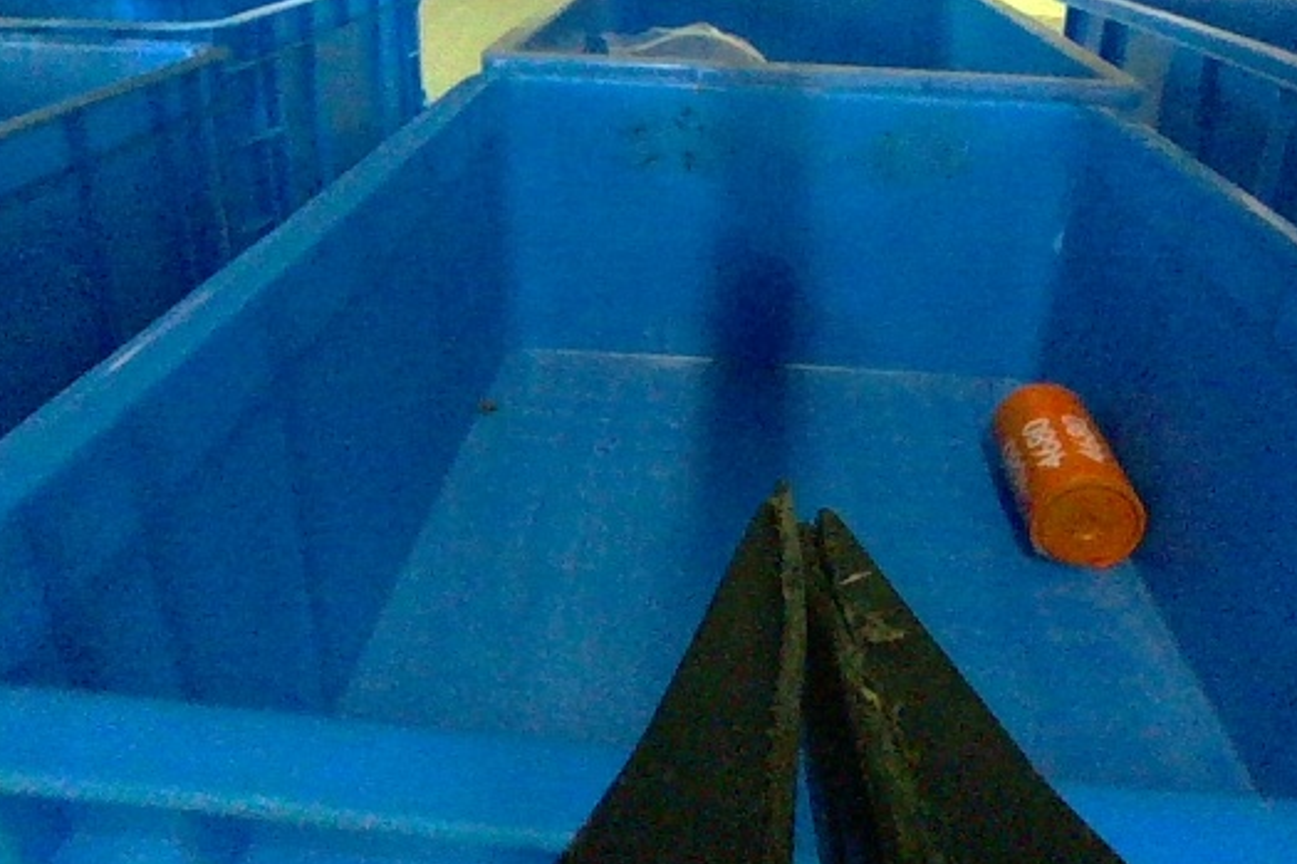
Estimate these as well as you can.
farther from camera: the crate or the orange cap? Answer: the orange cap
Would the orange cap go between two walls 0.1 meters apart? Reply YES or NO. Answer: YES
The orange cap — how long is it (metres)? Answer: 0.089 meters
